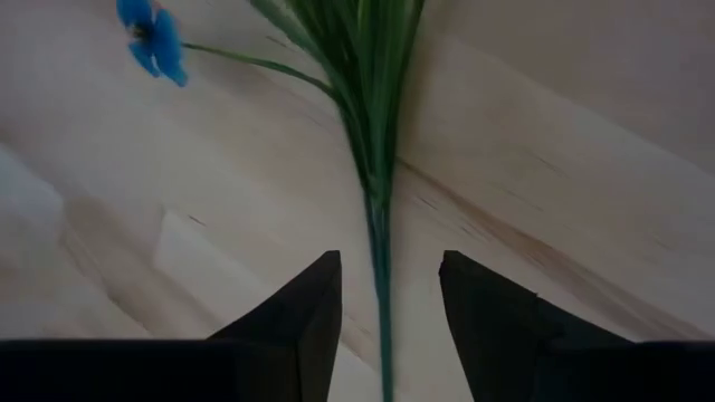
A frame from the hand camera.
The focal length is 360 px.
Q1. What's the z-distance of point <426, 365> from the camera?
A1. Close to 159 mm.

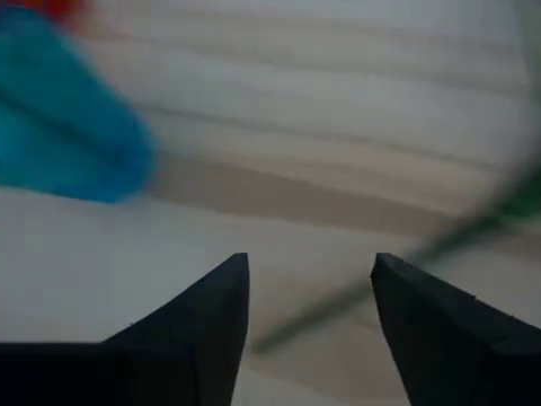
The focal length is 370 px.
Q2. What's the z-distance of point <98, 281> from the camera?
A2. Close to 199 mm.

